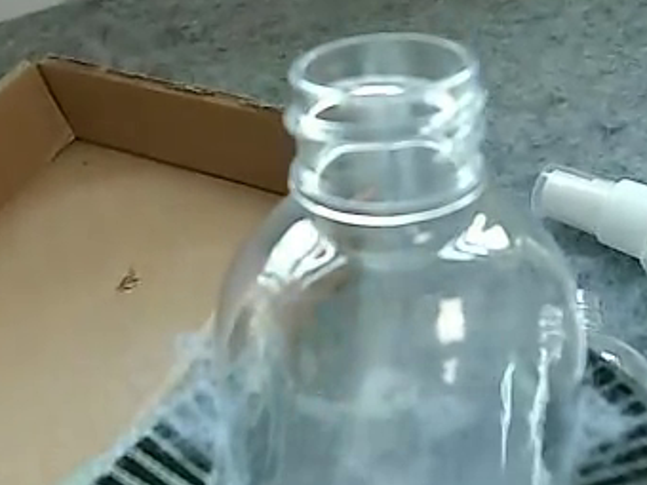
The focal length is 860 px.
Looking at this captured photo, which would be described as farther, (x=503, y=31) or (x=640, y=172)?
(x=503, y=31)

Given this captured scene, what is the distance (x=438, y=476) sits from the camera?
0.103m

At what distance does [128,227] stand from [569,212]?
0.160 m

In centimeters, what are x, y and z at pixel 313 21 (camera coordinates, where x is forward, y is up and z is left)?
(40.0, 10.3, 0.5)

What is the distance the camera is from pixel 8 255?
0.324 meters

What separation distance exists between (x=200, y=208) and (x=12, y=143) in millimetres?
83

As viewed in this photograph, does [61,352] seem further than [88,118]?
No

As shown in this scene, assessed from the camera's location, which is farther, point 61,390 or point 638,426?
point 61,390

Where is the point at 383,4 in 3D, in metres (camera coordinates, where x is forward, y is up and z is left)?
(0.399, 0.111, -0.028)

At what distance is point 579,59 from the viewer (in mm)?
346

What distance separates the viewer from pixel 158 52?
0.406m

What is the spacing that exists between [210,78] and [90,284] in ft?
0.399

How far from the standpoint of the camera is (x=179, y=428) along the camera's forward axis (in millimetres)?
110

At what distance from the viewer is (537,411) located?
4.13 inches

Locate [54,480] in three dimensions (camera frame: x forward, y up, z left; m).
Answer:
(0.253, -0.070, 0.079)

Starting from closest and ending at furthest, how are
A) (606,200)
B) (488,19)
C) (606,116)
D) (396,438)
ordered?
(396,438) → (606,200) → (606,116) → (488,19)

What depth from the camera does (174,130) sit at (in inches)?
12.88

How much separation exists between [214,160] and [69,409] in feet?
0.352

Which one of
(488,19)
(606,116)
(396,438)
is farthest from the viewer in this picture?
(488,19)

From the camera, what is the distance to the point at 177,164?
33.8 cm

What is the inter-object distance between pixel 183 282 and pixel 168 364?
0.113 ft

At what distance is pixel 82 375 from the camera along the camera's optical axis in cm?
27.9

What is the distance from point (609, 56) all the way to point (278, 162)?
0.143m
